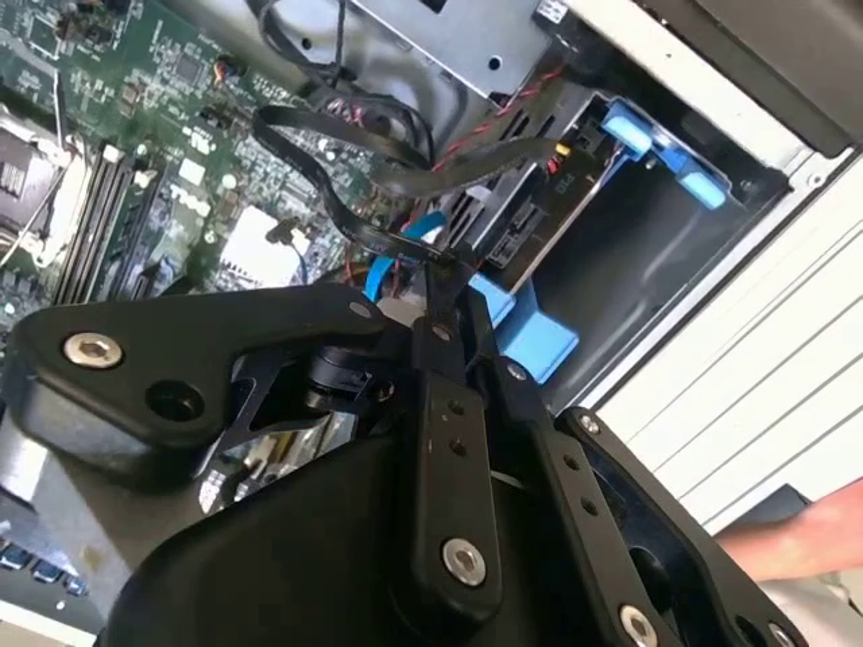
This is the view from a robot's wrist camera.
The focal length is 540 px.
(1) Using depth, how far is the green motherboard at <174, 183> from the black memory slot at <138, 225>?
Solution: about 38 millimeters
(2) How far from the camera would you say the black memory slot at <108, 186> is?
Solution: about 319 millimeters
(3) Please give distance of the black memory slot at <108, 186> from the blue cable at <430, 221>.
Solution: about 210 millimeters
